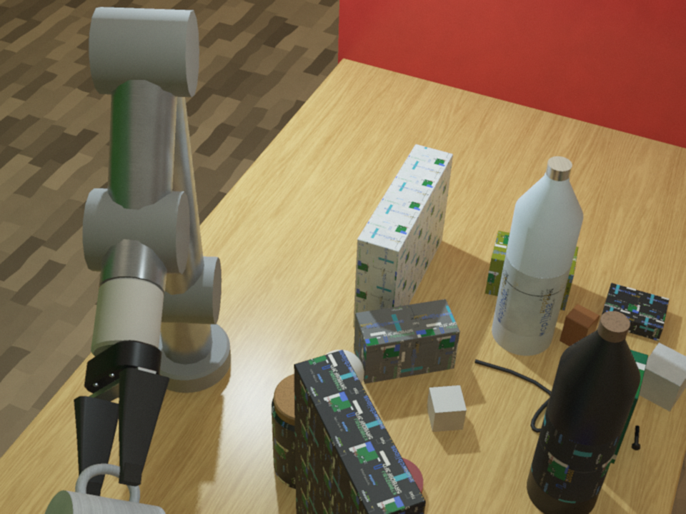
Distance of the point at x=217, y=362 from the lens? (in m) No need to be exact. Its depth is about 1.3 metres.
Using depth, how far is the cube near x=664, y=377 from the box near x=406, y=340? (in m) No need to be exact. About 0.3 metres.
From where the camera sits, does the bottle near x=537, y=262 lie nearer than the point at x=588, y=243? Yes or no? Yes.
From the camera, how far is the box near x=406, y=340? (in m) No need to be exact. I'd say 1.3 metres.
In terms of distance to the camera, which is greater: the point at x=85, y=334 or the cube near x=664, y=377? Probably the point at x=85, y=334.
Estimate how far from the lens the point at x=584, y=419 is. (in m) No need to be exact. I'd estimate 1.1 metres.
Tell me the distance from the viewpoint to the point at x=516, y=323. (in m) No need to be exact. Close to 1.3 metres.
